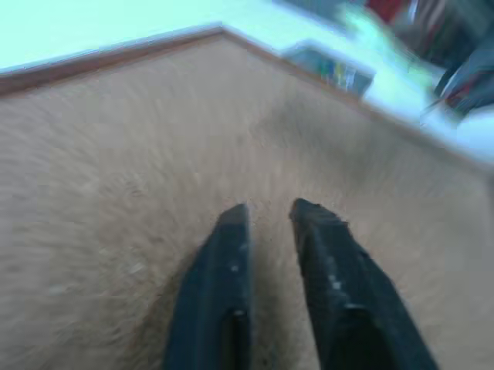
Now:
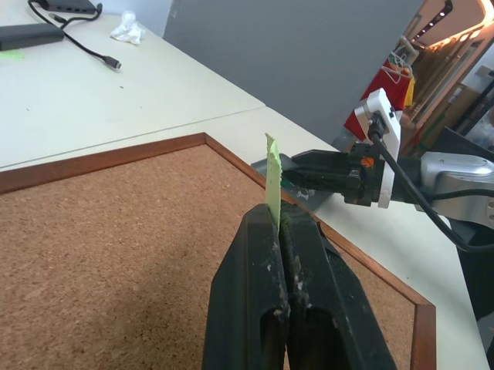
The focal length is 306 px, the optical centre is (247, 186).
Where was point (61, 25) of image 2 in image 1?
out of view
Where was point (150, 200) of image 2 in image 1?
[188, 90]
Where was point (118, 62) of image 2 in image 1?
out of view
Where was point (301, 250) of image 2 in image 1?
on the gripper
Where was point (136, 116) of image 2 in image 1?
[141, 18]
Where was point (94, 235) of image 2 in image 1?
[139, 126]
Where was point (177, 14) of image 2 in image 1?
out of view
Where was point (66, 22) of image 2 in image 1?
out of view
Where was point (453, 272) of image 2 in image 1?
out of view
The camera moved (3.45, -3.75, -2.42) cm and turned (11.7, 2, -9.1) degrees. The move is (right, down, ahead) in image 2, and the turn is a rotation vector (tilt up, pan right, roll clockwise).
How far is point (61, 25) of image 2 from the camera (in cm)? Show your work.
Match in image 1: out of view, so can't triangulate
Depth ≈ 47.1 cm
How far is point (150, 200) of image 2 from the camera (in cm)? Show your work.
Match in image 1: (188, 90)
Lens distortion: small
Without the rotation = (188, 90) rotated by (-11.7, -2, 9.1) degrees = (190, 146)
Disparity in y = 146 − 200 = -54 px
Pixels from centre = 146 − 186 = -40 px
Depth = (focal length × move down − pixels from centre × move ahead) / disparity = (306 × (-3.75) − (-40) × (-2.42)) / (-54) = (-1147.5 − 96.8) / (-54) = -1244.3 / (-54) = 23.0 cm
